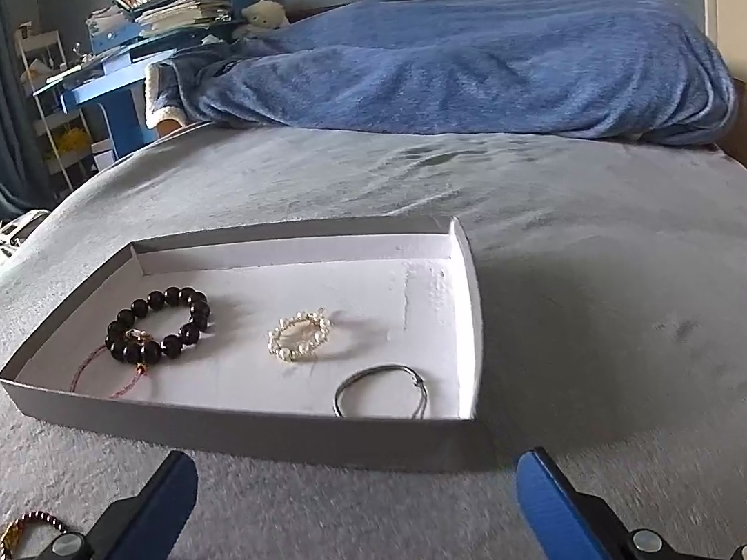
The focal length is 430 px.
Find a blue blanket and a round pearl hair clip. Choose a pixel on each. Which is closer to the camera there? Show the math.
Blue blanket: at (582, 59), depth ≈ 62.0 cm
Round pearl hair clip: at (298, 352), depth ≈ 24.6 cm
Compare the depths: 24.6 < 62.0
Answer: round pearl hair clip
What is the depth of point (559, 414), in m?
0.194
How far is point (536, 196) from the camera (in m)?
0.420
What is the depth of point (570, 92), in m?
0.644
